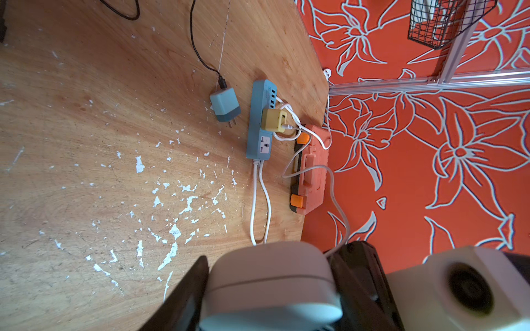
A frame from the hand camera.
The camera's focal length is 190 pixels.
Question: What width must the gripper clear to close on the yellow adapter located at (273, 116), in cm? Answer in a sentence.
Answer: Side to side, the width of the yellow adapter located at (273, 116) is about 4.9 cm.

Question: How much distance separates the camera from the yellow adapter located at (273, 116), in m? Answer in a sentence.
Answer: The yellow adapter located at (273, 116) lies at roughly 0.368 m from the camera.

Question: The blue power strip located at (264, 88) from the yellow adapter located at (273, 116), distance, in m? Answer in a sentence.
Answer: Measured point to point, the blue power strip located at (264, 88) and the yellow adapter located at (273, 116) are 0.063 m apart.

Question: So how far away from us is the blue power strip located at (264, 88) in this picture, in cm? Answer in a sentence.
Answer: The blue power strip located at (264, 88) has a depth from the camera of 38.5 cm.

